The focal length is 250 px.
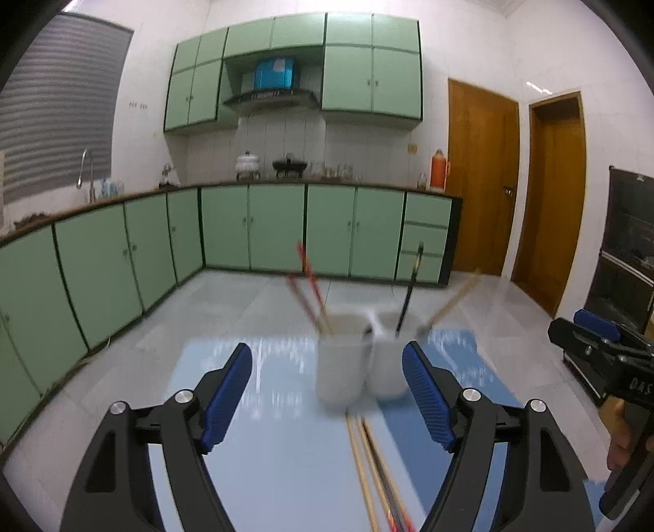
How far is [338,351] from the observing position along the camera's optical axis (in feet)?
0.937

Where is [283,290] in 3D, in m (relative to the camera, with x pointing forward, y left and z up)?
(1.842, 0.325, -0.095)

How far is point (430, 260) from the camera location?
1.892 metres

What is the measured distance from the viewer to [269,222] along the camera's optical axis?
191.7 centimetres

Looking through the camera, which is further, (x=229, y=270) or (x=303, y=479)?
(x=229, y=270)

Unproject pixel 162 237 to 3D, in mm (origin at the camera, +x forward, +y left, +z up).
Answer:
(1473, 1157, 287)

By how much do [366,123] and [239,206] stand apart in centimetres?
134.8

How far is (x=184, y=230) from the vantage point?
174.6cm

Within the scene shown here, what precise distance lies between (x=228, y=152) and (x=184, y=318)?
1.766 m

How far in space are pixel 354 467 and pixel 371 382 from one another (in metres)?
0.133

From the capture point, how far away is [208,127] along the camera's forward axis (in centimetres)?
194.1

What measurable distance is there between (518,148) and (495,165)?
0.414m

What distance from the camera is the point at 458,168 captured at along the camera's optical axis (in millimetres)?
2058

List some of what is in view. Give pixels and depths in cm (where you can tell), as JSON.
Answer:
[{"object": "white two-compartment utensil holder", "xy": [359, 360], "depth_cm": 29.7}, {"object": "black chopstick", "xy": [408, 294]}, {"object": "blue mat", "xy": [265, 429], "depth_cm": 28.1}]

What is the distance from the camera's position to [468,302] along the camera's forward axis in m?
1.778

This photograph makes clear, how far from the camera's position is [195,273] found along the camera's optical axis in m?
2.042

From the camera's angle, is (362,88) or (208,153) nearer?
(362,88)

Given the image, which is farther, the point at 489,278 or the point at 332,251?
the point at 489,278
